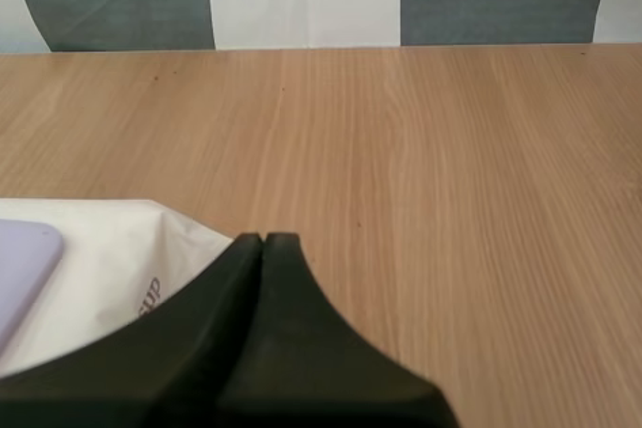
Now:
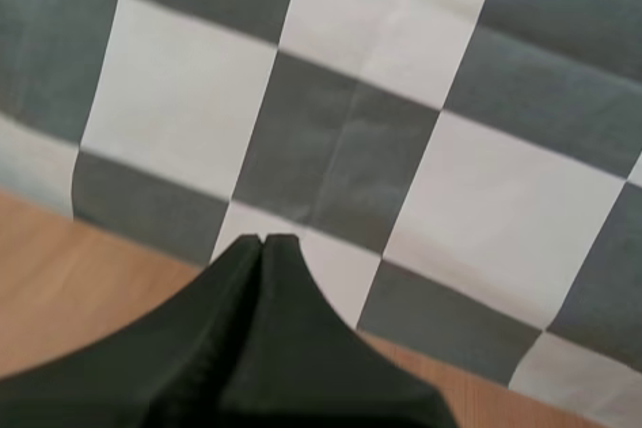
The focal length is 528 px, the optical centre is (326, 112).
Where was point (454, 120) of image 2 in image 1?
out of view
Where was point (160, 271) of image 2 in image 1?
[163, 66]
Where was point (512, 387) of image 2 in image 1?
[597, 40]
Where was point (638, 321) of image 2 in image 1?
out of view
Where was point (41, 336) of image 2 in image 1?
[47, 146]
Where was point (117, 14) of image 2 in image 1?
out of view
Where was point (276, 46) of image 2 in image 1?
out of view
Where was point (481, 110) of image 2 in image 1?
out of view
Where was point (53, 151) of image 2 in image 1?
out of view
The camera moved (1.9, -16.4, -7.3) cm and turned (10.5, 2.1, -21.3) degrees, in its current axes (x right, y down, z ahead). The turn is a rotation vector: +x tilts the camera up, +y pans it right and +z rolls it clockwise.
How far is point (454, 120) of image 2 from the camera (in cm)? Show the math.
In image 1: out of view, so can't triangulate
Depth ≈ 44.6 cm
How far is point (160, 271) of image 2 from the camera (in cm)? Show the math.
In image 1: (163, 66)
Lens distortion: small
Without the rotation = (163, 66) rotated by (-10.5, -2.1, 21.3) degrees = (154, 101)
Shift in y = 101 − 271 = -170 px
Pixels from centre = 101 − 112 = -11 px
Depth = (focal length × move down − pixels from centre × move ahead) / shift = (528 × (-16.4) − (-11) × (-7.3)) / (-170) = (-8659.2 − 80.3) / (-170) = -8739.5 / (-170) = 51.4 cm
